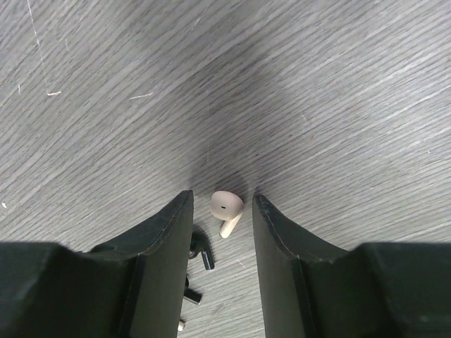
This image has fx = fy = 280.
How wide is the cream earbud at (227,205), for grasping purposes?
The real-world width of the cream earbud at (227,205) is close to 0.016 m.
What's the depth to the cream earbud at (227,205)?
The distance from the camera to the cream earbud at (227,205) is 0.147 m.
